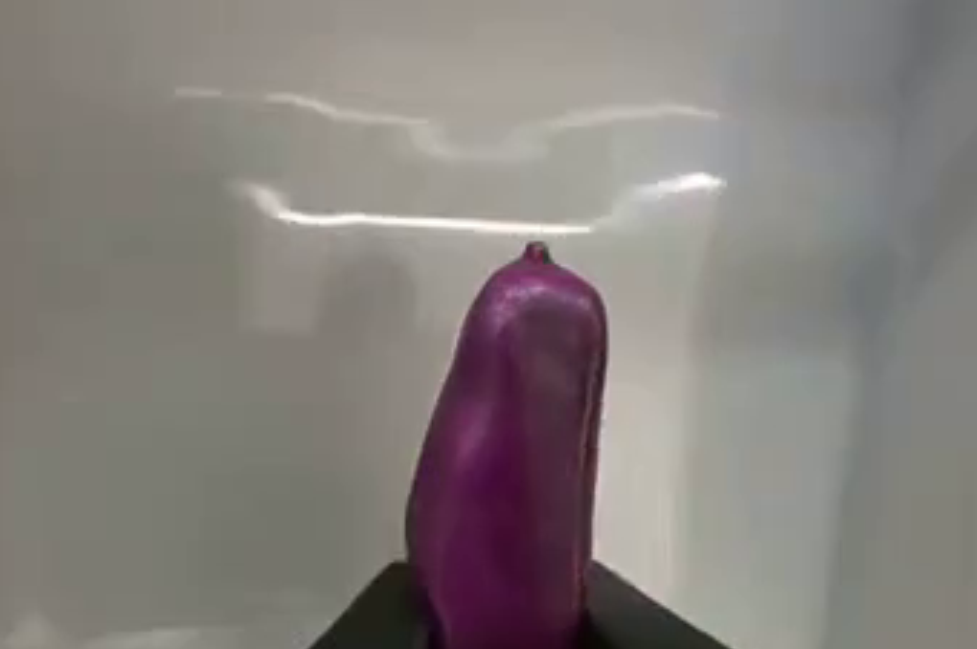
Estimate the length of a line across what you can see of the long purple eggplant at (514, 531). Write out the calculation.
True size: about 1.7 cm
Edges: (406, 523), (589, 537)
Size in pixels = sqrt((589 - 406)^2 + (537 - 523)^2) = 184 px
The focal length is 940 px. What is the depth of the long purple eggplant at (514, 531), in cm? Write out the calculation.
Distance = focal length * true size / size in pixels = 940 * 1.7 / 184 = 8.7 cm
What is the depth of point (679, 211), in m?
0.14
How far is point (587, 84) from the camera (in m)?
0.13
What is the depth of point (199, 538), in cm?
12.1
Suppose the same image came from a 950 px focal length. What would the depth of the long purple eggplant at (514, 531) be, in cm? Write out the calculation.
Distance = focal length * true size / size in pixels = 950 * 1.7 / 184 = 8.8 cm
